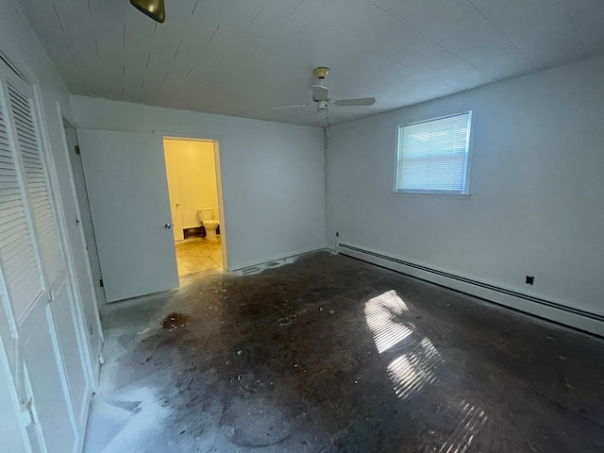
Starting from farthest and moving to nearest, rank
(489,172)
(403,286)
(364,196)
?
(364,196) > (403,286) > (489,172)

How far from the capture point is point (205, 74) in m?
2.26

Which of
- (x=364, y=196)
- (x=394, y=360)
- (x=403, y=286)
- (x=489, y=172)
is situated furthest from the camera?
(x=364, y=196)

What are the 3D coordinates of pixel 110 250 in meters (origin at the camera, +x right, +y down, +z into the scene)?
(-2.35, 0.30, 3.08)

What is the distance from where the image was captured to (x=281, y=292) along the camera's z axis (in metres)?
3.34

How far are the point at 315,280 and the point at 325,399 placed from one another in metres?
2.02

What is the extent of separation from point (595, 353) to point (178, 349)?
3570 millimetres

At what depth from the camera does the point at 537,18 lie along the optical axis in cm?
158

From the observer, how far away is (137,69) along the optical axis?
2.15 m

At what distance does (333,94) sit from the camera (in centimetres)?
290

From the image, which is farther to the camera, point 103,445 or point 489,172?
point 489,172

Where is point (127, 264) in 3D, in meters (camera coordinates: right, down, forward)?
(-2.22, 0.49, 3.19)

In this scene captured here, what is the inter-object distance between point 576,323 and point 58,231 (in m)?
4.37

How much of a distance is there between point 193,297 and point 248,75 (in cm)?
267

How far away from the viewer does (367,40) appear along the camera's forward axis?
69.9 inches

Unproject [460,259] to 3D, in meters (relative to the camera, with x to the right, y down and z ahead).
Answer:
(2.05, 0.42, 3.24)

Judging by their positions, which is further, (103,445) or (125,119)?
(125,119)

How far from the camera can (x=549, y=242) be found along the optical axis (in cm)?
253

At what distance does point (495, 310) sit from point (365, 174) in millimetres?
2605

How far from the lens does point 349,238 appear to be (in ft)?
15.7

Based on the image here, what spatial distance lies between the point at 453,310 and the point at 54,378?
331cm

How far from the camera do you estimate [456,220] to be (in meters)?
3.22

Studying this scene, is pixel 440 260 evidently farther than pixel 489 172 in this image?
Yes
